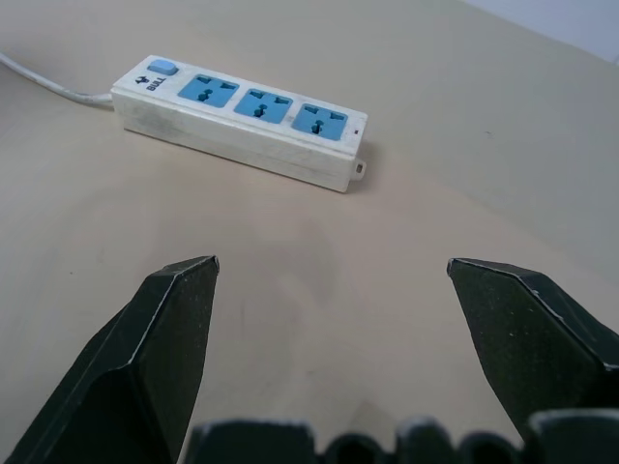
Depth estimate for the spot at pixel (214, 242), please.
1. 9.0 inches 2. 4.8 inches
1
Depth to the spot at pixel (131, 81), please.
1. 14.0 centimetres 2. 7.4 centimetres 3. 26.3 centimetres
3
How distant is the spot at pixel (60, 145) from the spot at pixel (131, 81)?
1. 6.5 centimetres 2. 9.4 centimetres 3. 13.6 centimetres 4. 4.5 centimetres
1
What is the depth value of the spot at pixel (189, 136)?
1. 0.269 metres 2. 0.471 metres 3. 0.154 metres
1
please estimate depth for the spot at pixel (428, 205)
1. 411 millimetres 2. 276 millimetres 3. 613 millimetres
2
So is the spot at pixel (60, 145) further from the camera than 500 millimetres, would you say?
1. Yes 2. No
2
